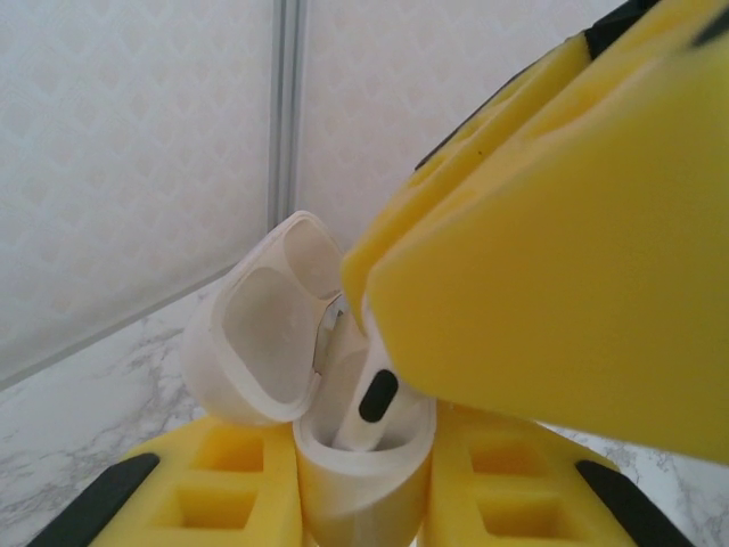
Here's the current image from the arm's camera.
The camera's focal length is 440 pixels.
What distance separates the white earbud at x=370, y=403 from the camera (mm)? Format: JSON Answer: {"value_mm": 63}
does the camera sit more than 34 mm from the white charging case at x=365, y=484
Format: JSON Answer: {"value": true}
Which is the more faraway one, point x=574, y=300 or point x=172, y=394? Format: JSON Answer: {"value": "point x=172, y=394"}
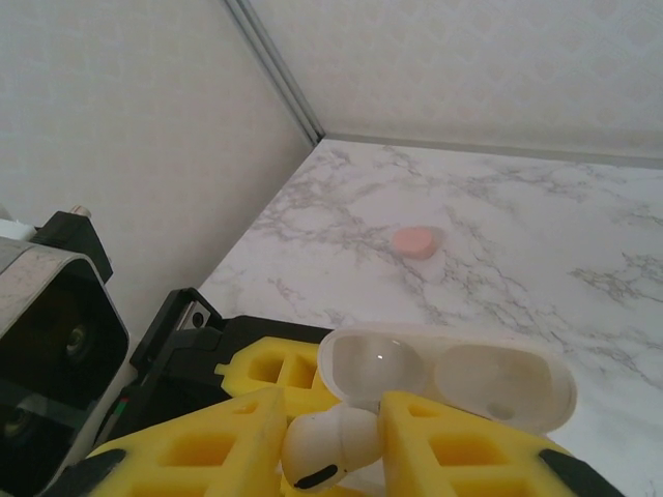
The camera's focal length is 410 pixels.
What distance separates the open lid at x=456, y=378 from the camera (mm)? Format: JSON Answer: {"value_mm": 98}
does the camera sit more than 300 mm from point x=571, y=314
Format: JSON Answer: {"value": true}
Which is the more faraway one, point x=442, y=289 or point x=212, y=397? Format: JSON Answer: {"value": "point x=442, y=289"}
